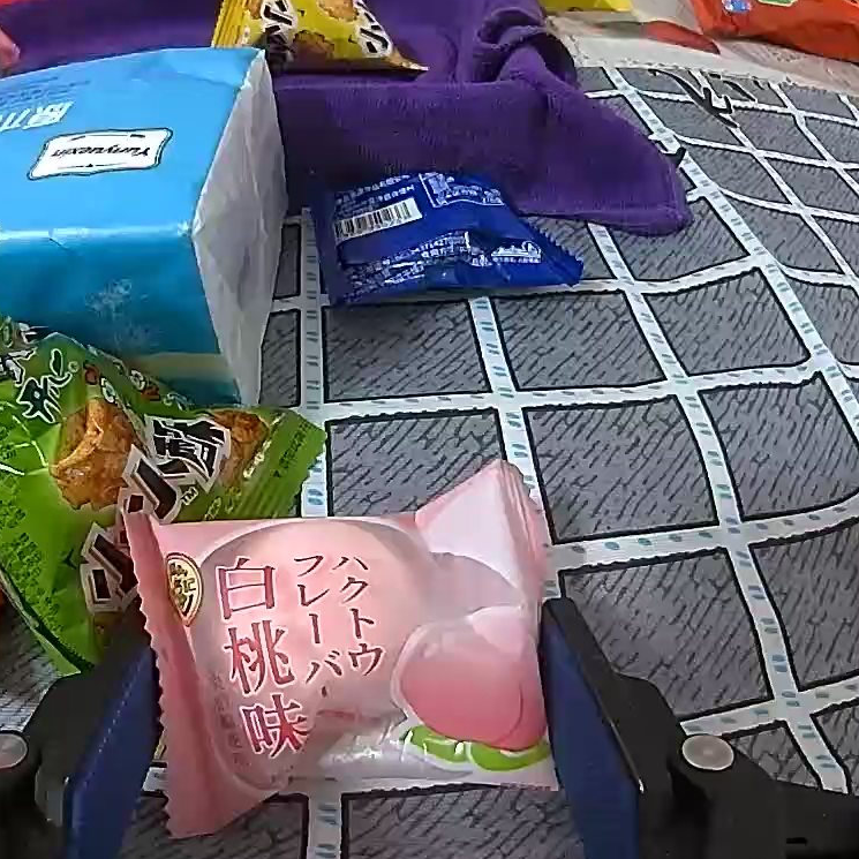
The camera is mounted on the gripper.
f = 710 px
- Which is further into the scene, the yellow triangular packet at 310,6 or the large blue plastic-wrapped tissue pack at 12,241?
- The yellow triangular packet.
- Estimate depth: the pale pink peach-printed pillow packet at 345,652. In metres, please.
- Around 0.101 metres.
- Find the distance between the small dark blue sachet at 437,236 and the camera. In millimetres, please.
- Around 169 millimetres.
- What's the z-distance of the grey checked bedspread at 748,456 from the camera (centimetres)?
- Around 14.0 centimetres.
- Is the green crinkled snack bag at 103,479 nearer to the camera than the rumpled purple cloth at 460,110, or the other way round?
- The green crinkled snack bag.
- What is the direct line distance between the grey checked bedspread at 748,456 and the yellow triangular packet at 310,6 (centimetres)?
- Around 22.6 centimetres.
